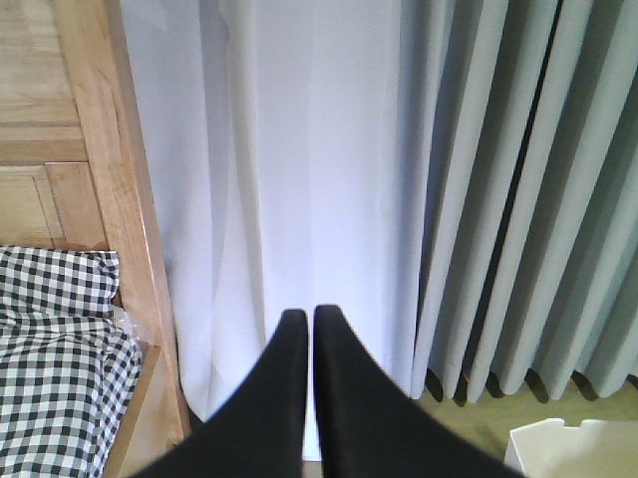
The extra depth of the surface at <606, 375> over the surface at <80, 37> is 599 mm.
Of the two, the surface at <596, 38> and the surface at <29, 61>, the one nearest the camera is the surface at <29, 61>.
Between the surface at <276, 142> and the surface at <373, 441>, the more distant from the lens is the surface at <276, 142>.
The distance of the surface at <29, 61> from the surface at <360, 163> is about 499 mm.
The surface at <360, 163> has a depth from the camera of 827 mm.
